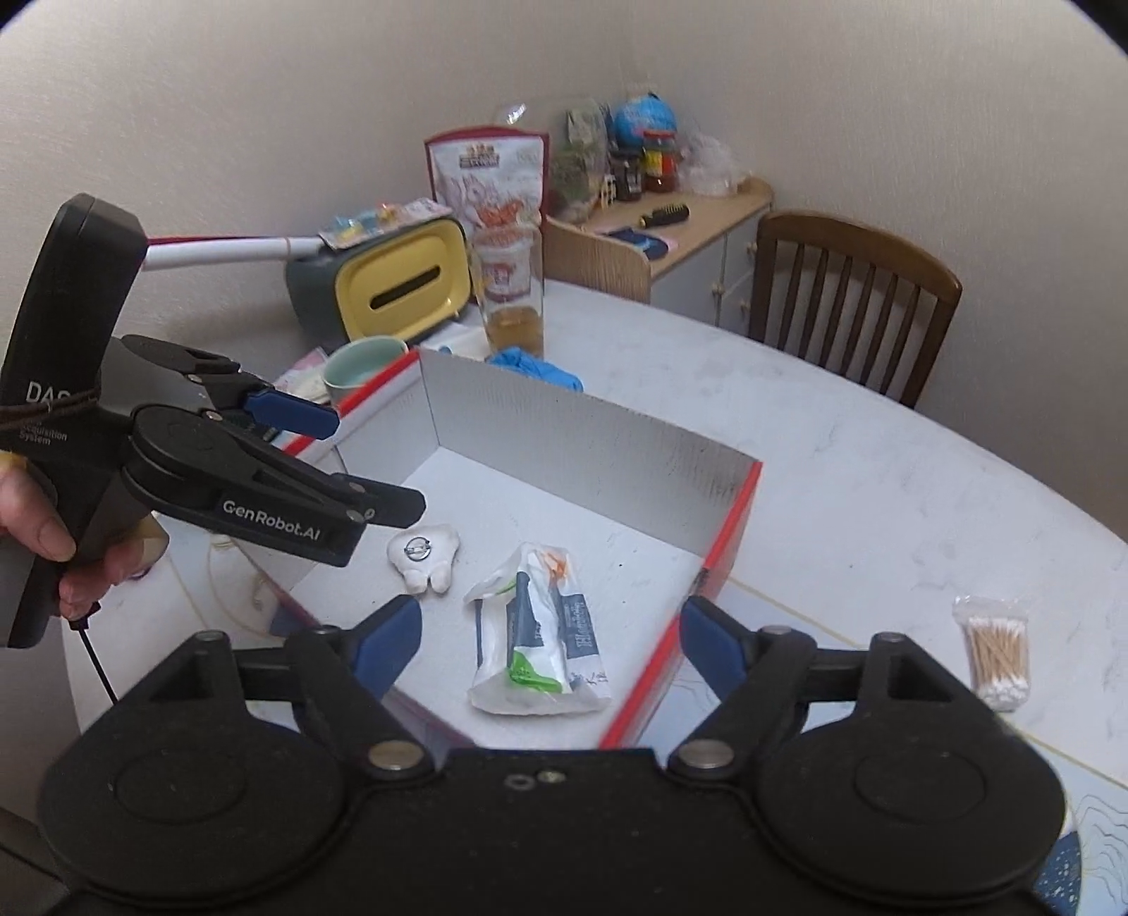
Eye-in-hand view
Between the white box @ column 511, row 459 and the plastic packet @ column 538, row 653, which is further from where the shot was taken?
white box
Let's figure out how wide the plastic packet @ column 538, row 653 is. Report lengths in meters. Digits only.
0.075
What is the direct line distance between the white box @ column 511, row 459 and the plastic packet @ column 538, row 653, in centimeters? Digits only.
18.7
